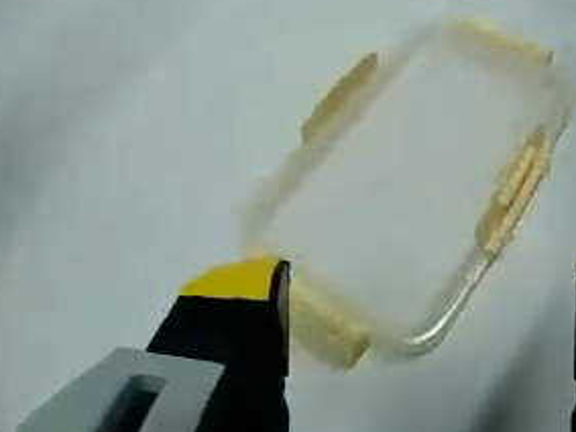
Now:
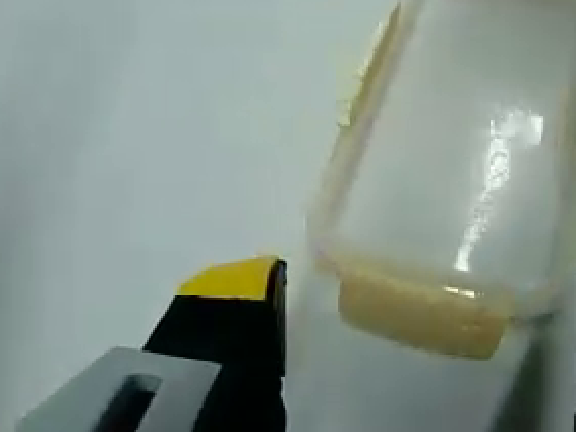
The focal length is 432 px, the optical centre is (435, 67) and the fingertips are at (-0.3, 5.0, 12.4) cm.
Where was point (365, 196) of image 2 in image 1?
[294, 211]
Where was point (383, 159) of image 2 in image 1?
[324, 183]
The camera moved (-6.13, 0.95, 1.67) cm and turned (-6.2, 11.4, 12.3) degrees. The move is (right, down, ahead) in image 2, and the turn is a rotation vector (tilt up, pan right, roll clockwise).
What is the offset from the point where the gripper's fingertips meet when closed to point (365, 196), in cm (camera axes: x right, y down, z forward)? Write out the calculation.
Same point in image 1: (294, 211)
Lens distortion: significant, but it mostly cancels in the depth
Without the rotation = (294, 211) rotated by (6.2, -11.4, -12.3) degrees = (231, 207)
Disparity in x = 231 - 365 = -134 px
Pixels from centre = 231 - 435 = -204 px
Depth = (focal length * move right - pixels from centre * move ahead) / disparity = (432 * (-6.13) - (-204) * 1.67) / (-134) = (-2648.16 - (-340.68)) / (-134) = -2307.48 / (-134) = 17.2 cm
Right of the camera ≈ -2.9 cm
Down from the camera ≈ 5.4 cm
Offset = (right, down, depth) - fingertips = (-2.9, 5.4, 17.2) - (-0.3, 5.0, 12.4) = (-2.6, 0.4, 4.8) cm
Is that point where the fingertips would close? no
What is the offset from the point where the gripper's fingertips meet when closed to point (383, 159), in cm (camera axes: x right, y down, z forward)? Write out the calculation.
Same point in image 1: (324, 183)
Lens distortion: small
Without the rotation = (324, 183) rotated by (6.2, -11.4, -12.3) degrees = (256, 171)
Disparity in x = 256 - 383 = -127 px
Pixels from centre = 256 - 435 = -179 px
Depth = (focal length * move right - pixels from centre * move ahead) / disparity = (432 * (-6.13) - (-179) * 1.67) / (-127) = (-2648.16 - (-298.93)) / (-127) = -2349.23 / (-127) = 18.5 cm
Right of the camera ≈ -2.3 cm
Down from the camera ≈ 4.1 cm
Offset = (right, down, depth) - fingertips = (-2.3, 4.1, 18.5) - (-0.3, 5.0, 12.4) = (-2.0, -0.9, 6.1) cm
Is that point where the fingertips would close? no
